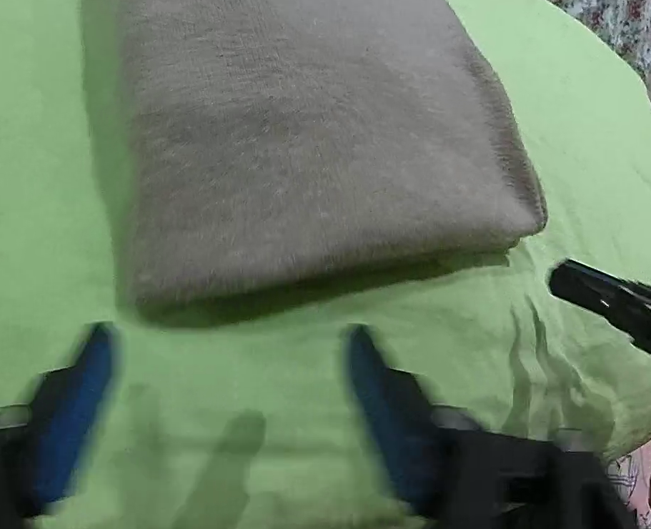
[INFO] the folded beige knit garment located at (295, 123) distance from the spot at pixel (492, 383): 0.170 metres
